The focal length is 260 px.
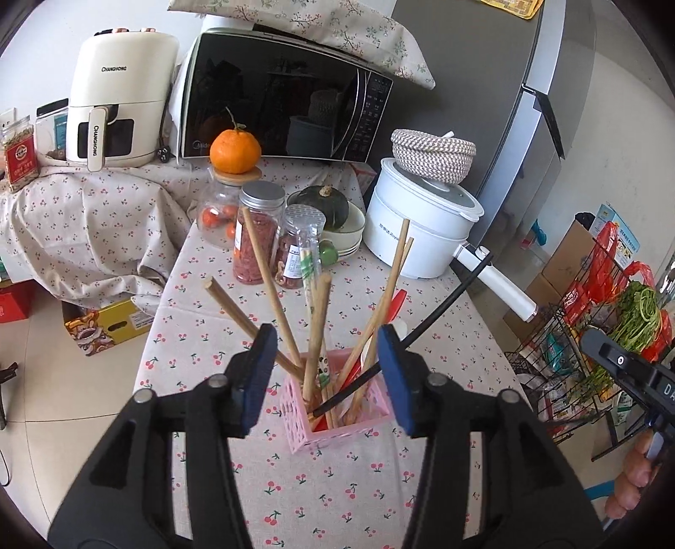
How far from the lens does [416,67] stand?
443 mm

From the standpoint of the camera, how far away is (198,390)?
69 mm

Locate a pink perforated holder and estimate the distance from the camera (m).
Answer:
(338, 415), 0.215 m

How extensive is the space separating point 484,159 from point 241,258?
0.603 metres

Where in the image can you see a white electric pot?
[421, 228]

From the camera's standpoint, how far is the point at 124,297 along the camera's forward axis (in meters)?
0.459

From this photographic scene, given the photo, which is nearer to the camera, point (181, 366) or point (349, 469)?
point (349, 469)

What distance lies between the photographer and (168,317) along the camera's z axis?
29.1 cm

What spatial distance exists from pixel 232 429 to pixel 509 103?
0.740 metres

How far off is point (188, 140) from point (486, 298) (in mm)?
1325

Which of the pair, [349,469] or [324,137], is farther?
[324,137]

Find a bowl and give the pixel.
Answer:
(354, 229)

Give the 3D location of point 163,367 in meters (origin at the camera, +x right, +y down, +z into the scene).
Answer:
(-0.188, 0.118, 0.241)

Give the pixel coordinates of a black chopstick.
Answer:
[421, 327]

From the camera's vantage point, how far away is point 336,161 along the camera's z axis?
65.4 cm

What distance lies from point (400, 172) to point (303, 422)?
1.461ft

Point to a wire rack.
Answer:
(599, 321)

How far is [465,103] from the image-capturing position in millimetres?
516

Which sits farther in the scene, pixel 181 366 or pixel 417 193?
pixel 417 193

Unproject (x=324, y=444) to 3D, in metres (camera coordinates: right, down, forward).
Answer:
(-0.001, 0.175, 0.211)

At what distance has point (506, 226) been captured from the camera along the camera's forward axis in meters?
0.674

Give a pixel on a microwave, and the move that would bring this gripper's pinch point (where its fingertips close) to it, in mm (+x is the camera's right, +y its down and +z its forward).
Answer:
[278,96], offset (-90, -356, 284)

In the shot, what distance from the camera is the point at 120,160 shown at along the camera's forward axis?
14.03 inches
